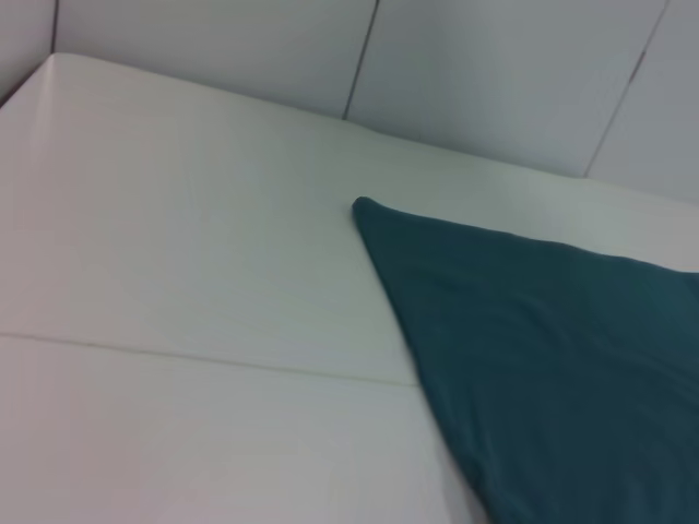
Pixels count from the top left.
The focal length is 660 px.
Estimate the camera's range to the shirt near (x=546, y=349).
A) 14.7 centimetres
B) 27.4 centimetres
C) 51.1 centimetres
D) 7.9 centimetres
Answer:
C
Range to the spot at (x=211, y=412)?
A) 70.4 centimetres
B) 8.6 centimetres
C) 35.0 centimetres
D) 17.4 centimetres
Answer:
C
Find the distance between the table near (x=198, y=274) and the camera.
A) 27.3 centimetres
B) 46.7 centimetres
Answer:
B
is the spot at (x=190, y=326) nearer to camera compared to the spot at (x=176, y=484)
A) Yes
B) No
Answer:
B
